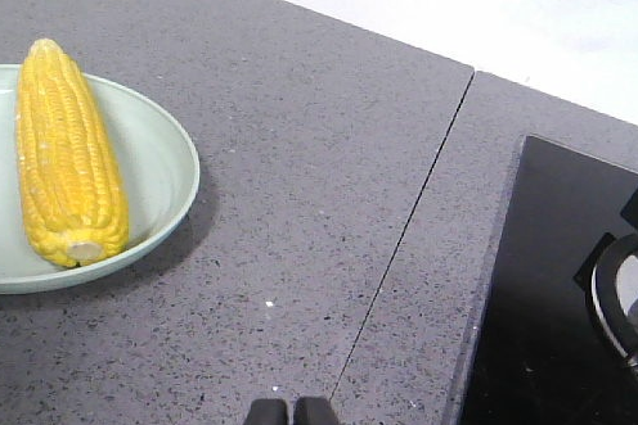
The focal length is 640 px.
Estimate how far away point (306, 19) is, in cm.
62.8
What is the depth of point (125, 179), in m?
0.392
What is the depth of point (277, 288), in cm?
36.2
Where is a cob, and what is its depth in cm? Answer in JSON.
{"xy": [75, 200], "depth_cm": 31.8}
